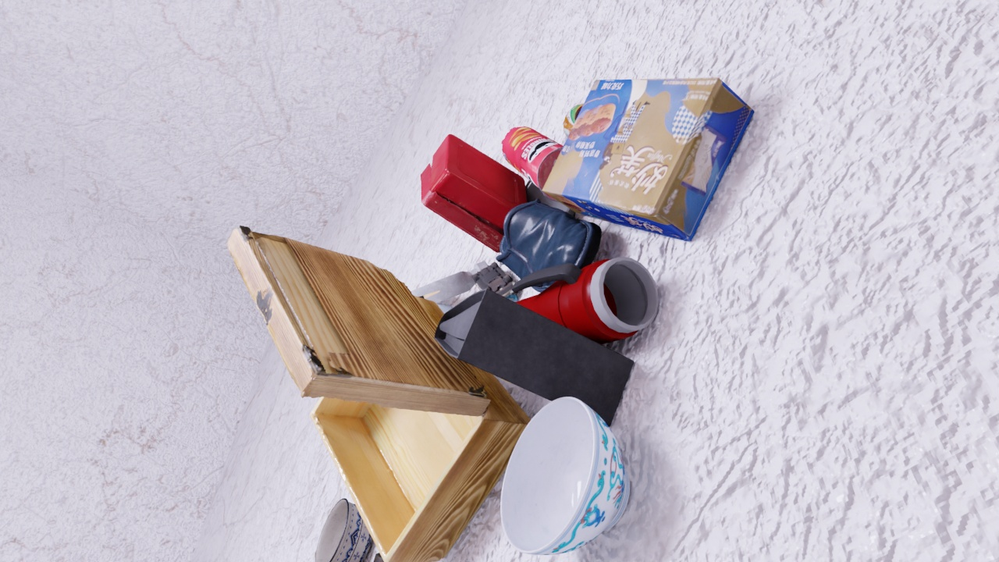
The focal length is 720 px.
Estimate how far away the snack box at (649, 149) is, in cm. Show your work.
Edges: (694, 78), (621, 225)
Physical size across the line of sight: about 18.5 cm
Apparent size = sqrt((694 - 621)^2 + (225 - 78)^2) = 164 px
Distance = focal length * physical size / apparent size = 720 * 18.5 / 164 = 81.2 cm
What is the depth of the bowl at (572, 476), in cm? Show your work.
Edges: (564, 397), (564, 552)
Physical size across the line of sight: about 14.4 cm
Apparent size = 552 - 397 = 155 px
Distance = focal length * physical size / apparent size = 720 * 14.4 / 155 = 66.9 cm
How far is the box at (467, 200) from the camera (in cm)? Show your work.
Edges: (439, 145), (527, 201)
Physical size across the line of sight: about 16.2 cm
Apparent size = sqrt((527 - 439)^2 + (201 - 145)^2) = 104 px
Distance = focal length * physical size / apparent size = 720 * 16.2 / 104 = 112.2 cm
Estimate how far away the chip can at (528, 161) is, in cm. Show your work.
Edges: (502, 140), (552, 167)
Physical size across the line of sight: about 8.4 cm
Apparent size = sqrt((552 - 502)^2 + (167 - 140)^2) = 57 px
Distance = focal length * physical size / apparent size = 720 * 8.4 / 57 = 106.1 cm
